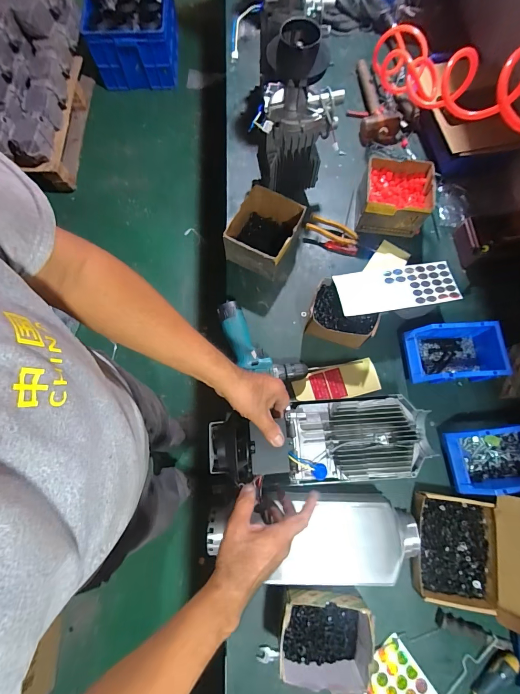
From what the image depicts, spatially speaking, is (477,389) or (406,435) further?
(477,389)

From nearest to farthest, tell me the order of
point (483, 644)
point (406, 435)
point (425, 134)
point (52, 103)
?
point (406, 435) < point (483, 644) < point (425, 134) < point (52, 103)

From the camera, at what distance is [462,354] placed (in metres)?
0.725

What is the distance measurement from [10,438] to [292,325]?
0.604 metres

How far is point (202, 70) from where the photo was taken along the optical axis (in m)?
1.880

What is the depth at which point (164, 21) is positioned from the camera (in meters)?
1.714

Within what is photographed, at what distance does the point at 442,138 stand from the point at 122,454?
1.016m

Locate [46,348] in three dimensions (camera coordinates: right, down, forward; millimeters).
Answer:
(-153, 1, 230)

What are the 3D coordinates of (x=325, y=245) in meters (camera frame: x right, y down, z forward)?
(0.161, -0.251, 0.794)

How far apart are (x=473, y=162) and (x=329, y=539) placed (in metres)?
0.957

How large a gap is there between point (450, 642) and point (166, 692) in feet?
1.831

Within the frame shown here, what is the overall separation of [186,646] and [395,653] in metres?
0.468

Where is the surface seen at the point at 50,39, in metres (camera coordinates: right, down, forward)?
(-1.078, -1.585, 1.655)

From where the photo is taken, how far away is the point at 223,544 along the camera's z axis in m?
0.413

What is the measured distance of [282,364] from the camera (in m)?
0.688

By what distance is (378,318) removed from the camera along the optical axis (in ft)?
2.178

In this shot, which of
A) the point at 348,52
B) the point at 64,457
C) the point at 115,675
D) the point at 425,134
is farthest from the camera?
the point at 348,52

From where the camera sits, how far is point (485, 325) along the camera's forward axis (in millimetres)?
668

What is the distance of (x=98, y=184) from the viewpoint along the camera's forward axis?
1.656m

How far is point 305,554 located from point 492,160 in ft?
3.313

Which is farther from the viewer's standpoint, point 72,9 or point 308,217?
point 72,9

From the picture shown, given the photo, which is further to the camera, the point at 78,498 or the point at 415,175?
the point at 415,175

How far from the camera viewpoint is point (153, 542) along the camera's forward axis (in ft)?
4.206
